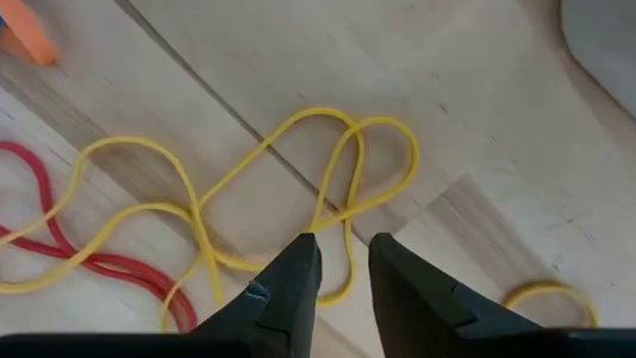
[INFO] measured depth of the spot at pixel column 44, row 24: 0.115 m
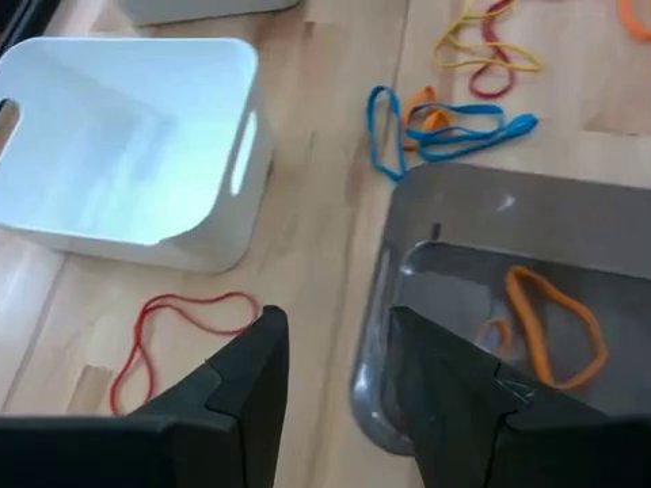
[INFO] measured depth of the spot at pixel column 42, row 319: 0.305 m
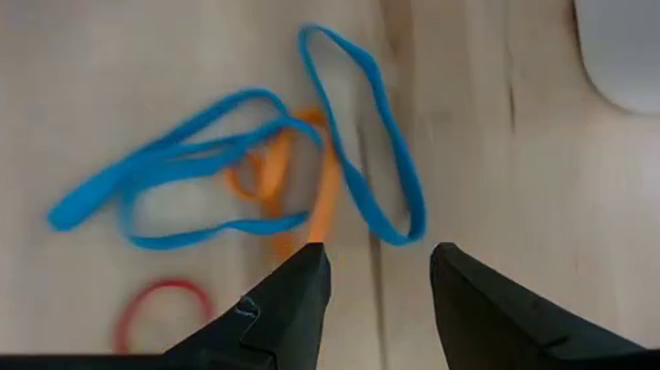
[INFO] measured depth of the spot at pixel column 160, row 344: 0.144 m
